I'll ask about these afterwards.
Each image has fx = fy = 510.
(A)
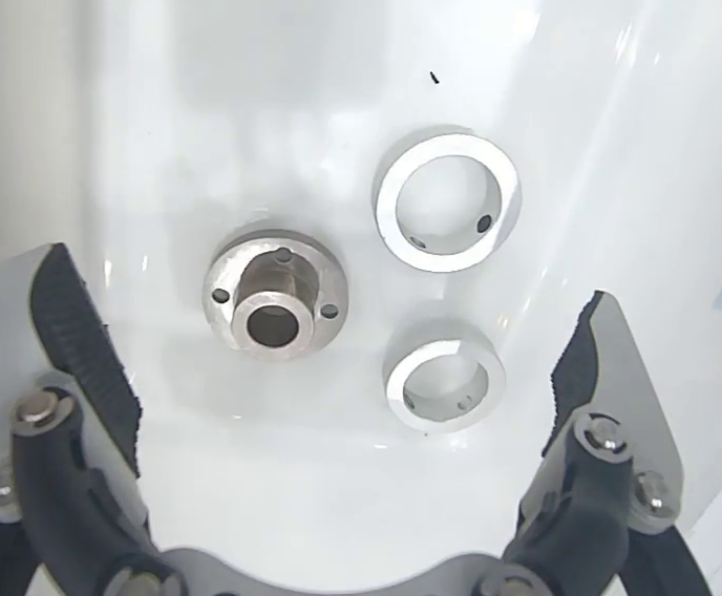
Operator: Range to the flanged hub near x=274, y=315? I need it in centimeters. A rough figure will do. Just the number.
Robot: 18
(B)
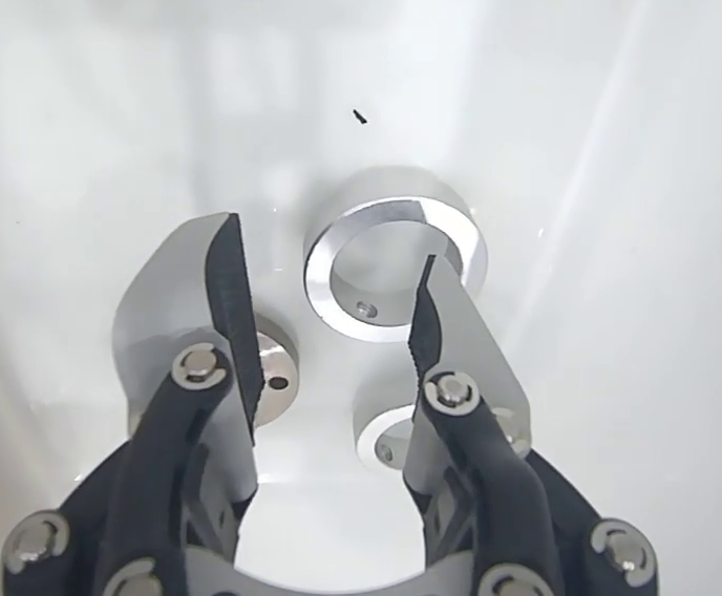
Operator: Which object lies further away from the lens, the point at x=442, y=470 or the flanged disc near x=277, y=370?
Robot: flanged disc near x=277, y=370
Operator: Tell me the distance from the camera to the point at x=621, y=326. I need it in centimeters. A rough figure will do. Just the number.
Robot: 18
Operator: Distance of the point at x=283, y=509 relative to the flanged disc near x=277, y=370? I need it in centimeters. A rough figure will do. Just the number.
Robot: 11
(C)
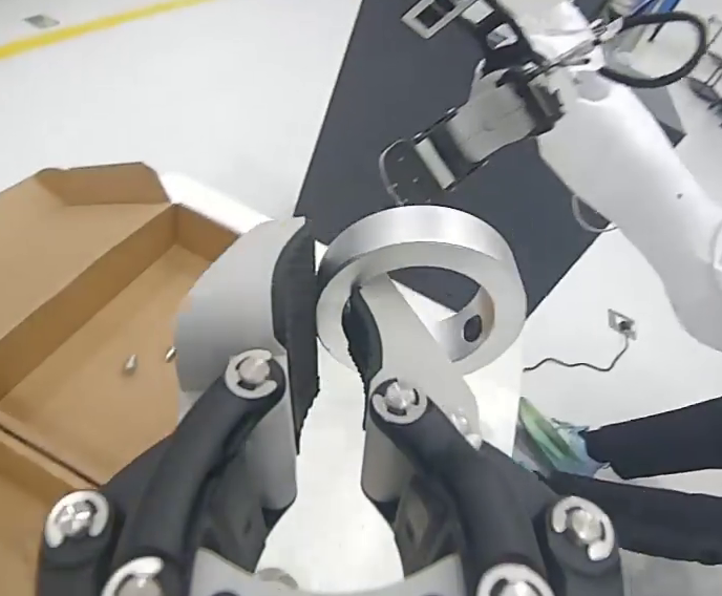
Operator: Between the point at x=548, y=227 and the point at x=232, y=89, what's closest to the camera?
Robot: point at x=548, y=227
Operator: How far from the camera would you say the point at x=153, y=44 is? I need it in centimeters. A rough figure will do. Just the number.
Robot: 249
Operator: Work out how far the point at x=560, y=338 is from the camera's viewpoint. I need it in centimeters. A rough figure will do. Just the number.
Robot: 193
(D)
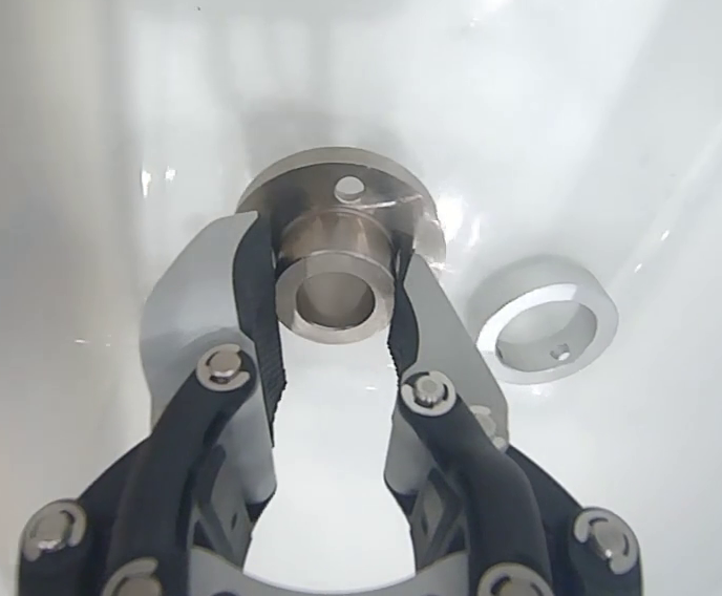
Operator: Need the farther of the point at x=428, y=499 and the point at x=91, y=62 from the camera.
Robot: point at x=91, y=62
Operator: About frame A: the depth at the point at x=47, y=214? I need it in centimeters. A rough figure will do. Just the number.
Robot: 17
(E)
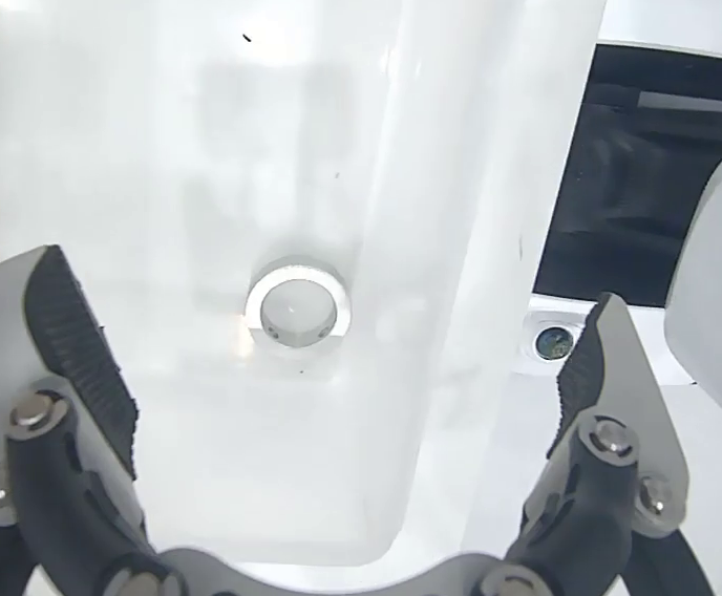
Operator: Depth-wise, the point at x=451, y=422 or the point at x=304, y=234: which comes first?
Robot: point at x=304, y=234
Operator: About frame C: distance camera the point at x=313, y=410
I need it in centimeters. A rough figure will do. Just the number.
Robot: 56
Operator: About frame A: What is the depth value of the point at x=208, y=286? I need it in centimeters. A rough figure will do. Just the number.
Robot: 19
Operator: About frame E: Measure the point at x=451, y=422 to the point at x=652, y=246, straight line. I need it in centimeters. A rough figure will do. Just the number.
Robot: 54
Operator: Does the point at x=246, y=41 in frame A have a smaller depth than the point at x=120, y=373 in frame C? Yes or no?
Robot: Yes.
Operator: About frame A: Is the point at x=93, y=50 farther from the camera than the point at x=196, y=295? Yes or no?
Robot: No.
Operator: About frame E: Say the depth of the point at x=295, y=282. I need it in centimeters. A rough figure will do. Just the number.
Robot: 24
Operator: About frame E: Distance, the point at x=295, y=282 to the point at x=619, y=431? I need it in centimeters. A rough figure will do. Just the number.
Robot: 17
